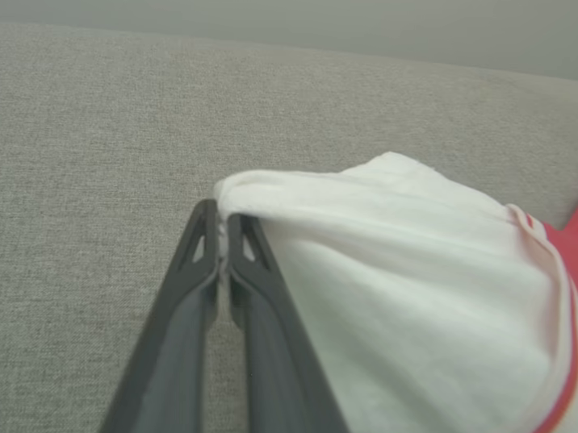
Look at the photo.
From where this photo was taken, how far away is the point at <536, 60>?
77.6 centimeters
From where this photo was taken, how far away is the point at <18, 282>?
15.3 centimeters
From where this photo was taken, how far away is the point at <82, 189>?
19.2 centimeters
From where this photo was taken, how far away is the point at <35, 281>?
15.6 centimeters
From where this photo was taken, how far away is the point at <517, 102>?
42.0 centimeters
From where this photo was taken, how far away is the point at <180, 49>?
33.4 centimeters
